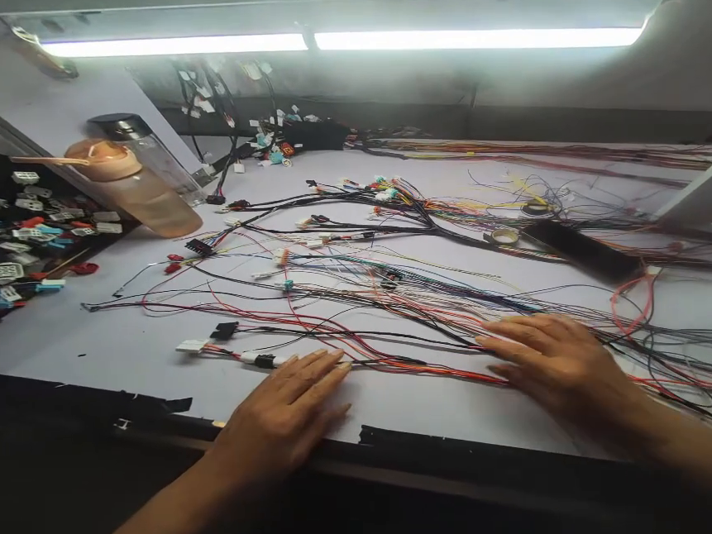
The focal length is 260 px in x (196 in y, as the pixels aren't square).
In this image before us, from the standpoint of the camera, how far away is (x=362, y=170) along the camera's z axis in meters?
0.637

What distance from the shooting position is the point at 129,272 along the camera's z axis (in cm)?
47.7

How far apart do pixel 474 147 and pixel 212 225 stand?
0.708 metres

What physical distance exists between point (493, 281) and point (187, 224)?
55.0 cm

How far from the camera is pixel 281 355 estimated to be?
12.55 inches

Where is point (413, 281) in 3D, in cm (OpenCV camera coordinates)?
(8.5, 2.8, 36.6)

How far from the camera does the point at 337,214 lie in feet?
1.687

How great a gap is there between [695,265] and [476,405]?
1.437ft

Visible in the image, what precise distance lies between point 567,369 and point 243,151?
3.198 feet

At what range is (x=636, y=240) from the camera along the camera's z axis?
0.358m

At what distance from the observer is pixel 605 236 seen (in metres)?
0.368

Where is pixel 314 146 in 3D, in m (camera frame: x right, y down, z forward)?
(-0.110, -0.463, 0.767)

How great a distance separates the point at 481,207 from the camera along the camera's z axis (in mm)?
472

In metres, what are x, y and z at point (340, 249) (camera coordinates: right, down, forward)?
(-0.022, -0.040, 0.449)

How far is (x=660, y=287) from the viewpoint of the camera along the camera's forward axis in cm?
30.9

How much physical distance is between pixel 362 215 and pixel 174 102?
0.553 meters

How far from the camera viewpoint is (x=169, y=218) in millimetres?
513

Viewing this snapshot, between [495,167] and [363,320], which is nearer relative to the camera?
[363,320]

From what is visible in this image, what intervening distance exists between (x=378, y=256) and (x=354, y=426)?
0.277m
